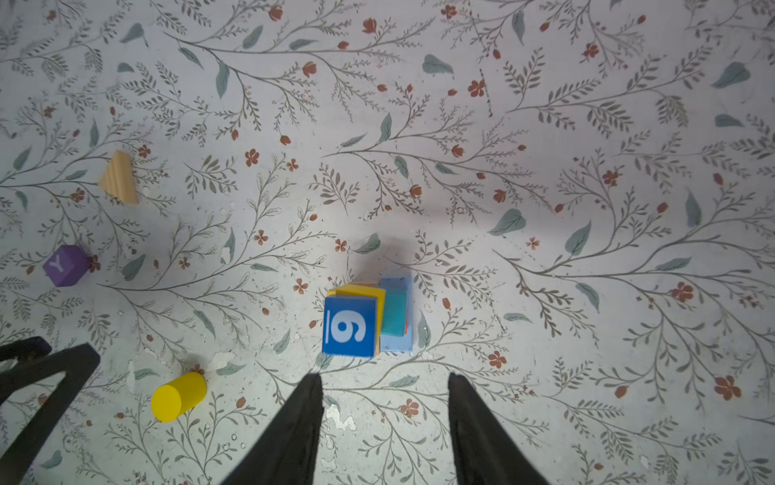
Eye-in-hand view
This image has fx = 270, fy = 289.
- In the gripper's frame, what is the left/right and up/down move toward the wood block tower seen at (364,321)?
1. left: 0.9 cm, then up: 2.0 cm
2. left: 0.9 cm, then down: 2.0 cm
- 2.
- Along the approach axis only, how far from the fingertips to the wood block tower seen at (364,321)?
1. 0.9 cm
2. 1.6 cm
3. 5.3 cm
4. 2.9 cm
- 3.
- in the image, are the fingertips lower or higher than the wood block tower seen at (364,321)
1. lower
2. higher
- 1.
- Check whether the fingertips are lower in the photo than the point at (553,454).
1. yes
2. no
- 2.
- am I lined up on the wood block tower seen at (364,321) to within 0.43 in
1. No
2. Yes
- 1.
